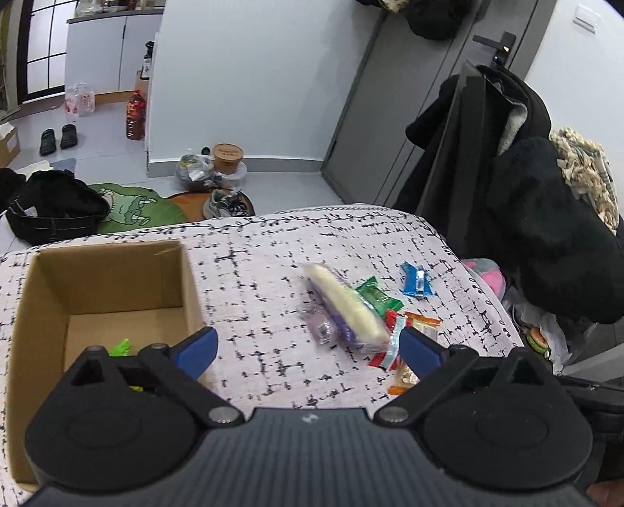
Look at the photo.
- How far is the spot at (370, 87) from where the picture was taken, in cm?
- Roughly 116.4 centimeters from the viewpoint.
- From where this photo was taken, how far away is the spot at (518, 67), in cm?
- The spot at (518, 67) sits about 56.3 centimeters away.
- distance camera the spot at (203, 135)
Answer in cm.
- Close to 117.5 centimeters.
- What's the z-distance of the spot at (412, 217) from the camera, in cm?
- The depth is 51.6 centimeters.
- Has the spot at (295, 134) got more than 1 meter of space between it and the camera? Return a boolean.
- true
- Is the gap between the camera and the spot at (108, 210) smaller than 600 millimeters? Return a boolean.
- false
